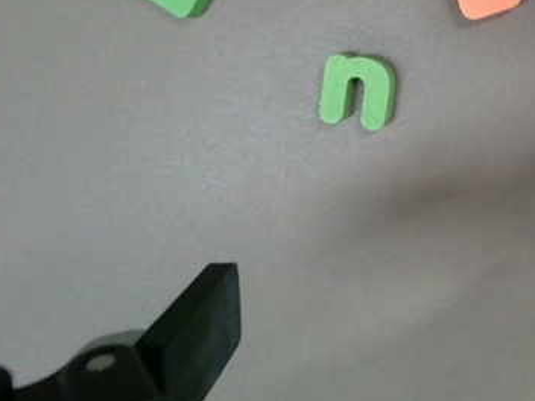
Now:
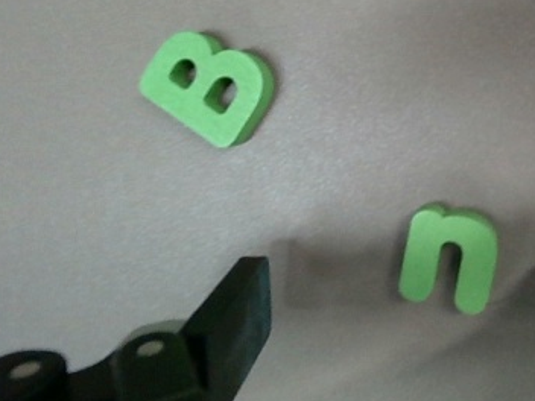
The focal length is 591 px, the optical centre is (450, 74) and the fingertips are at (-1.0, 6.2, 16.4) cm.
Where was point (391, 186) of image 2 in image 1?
[312, 41]
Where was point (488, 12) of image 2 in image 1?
out of view
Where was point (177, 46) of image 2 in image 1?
out of view
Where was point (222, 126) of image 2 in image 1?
[181, 1]
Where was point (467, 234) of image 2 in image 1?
[367, 71]
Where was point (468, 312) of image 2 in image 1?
[371, 128]
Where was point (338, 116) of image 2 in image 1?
out of view
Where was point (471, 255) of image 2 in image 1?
[371, 86]
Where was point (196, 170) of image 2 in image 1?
[164, 36]
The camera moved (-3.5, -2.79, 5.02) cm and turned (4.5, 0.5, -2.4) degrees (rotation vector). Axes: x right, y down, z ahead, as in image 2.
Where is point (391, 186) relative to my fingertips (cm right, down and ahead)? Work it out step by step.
Same point in image 1: (312, 41)
Lens distortion: small
With the camera's turn undone = (312, 41) rotated by (-4.5, -0.5, 2.4) degrees = (307, 82)
Disparity in y = 82 - 186 = -104 px
Pixels from centre = 82 - 74 = 8 px
Depth = (focal length · move down - pixels from centre · move ahead) / disparity = (591 · (-2.79) - 8 · 5.02) / (-104) = (-1648.89 - 40.16) / (-104) = -1689.05 / (-104) = 16.2 cm
Right of the camera = (x - centre x) · depth / focal length = (391 - 450) · 16.2 / 591 = -1.6 cm
Down from the camera = (y - centre y) · depth / focal length = (186 - 74) · 16.2 / 591 = 3.1 cm
Offset = (right, down, depth) - fingertips = (-1.6, 3.1, 16.2) - (-1.0, 6.2, 16.4) = (-0.6, -3.1, -0.2) cm
Is that point where the fingertips would close? no
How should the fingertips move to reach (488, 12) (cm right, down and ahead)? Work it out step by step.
Same point in image 1: out of view, so can't triangulate
Depth by eye ≈ 15.8 cm
Right of the camera = (x - centre x) · depth / focal length = (488 - 450) · 15.8 / 591 = 1.0 cm
Down from the camera = (y - centre y) · depth / focal length = (12 - 74) · 15.8 / 591 = -1.7 cm
Offset = (right, down, depth) - fingertips = (1.0, -1.7, 15.8) - (-1.0, 6.2, 16.4) = (2.0, -7.9, -0.6) cm
Is that point where the fingertips would close? no
